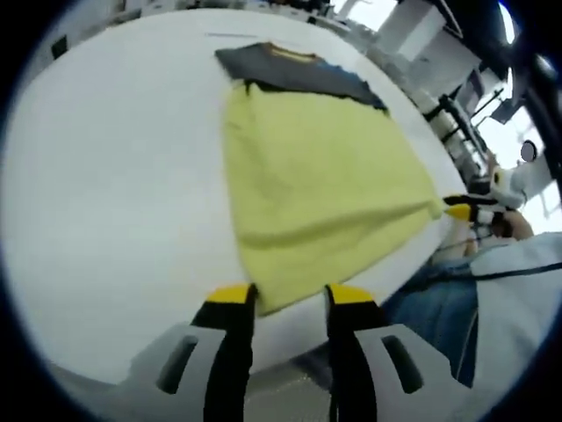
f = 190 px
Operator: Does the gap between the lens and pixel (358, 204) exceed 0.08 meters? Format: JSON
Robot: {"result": true}
